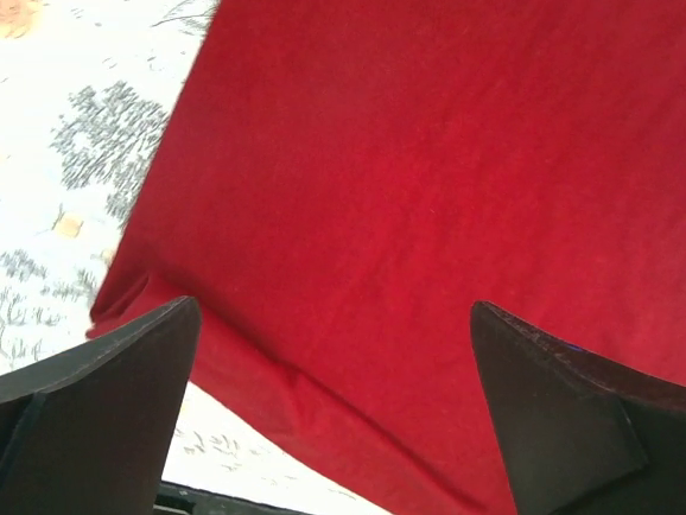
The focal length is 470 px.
Compute the depth of the spot at pixel [210, 75] in camera coordinates.
(A) 20.7 cm
(B) 42.7 cm
(C) 10.1 cm
(D) 4.9 cm

(A)

Compute the depth of the spot at pixel [97, 385] in camera coordinates.
(A) 35.9 cm
(B) 8.7 cm
(C) 17.7 cm

(B)

Compute the depth of the floral tablecloth at [50, 119] in camera coordinates.
(A) 20.4 cm
(B) 9.8 cm

(A)

